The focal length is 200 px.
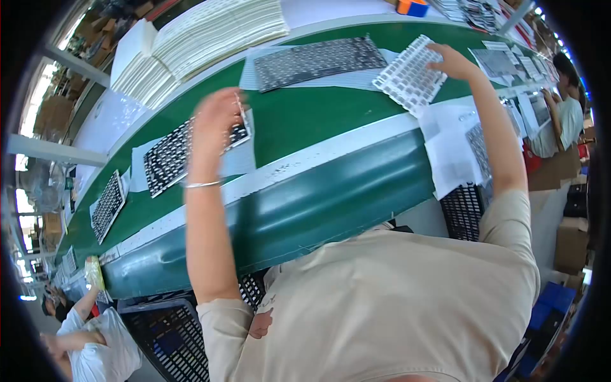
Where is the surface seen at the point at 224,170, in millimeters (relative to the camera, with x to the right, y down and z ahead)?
(-162, -49, 376)

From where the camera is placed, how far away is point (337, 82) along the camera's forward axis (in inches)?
14.48

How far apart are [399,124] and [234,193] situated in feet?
1.199

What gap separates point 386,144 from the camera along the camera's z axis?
38.3 cm

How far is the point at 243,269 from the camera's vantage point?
0.366 metres

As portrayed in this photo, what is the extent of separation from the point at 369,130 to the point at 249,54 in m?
0.352

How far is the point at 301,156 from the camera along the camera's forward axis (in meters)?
0.374

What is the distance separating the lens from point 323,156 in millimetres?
367

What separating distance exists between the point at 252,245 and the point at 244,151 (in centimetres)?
19.2

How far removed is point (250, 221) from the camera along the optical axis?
1.286ft

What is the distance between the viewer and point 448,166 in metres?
0.325

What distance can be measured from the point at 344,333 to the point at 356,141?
0.322 metres

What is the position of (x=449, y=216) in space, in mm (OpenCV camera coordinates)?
(907, 142, 955)

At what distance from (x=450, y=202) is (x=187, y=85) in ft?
4.345

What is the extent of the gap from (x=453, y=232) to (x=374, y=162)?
3.387 feet

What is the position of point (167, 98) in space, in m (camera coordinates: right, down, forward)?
(-0.385, -0.269, 0.403)

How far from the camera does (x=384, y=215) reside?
35.3 centimetres

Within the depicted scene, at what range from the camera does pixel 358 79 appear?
1.191 ft
